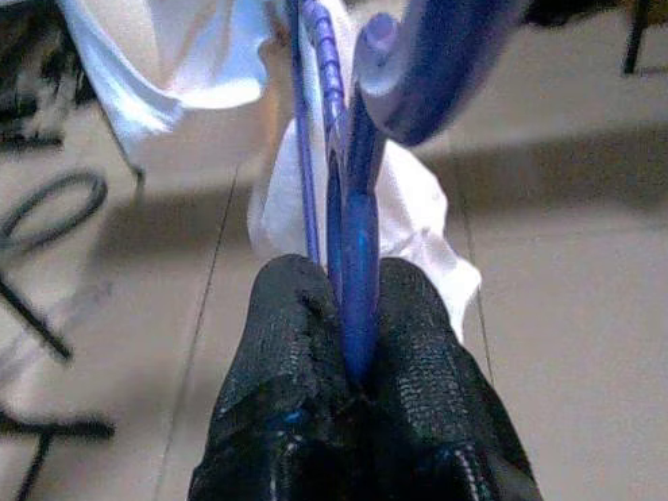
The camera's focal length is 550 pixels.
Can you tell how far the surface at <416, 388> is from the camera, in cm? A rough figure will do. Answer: about 6 cm
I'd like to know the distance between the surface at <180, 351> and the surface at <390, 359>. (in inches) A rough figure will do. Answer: about 39 in
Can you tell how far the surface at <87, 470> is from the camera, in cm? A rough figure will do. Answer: about 88 cm
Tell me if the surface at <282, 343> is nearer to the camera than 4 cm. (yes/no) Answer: no
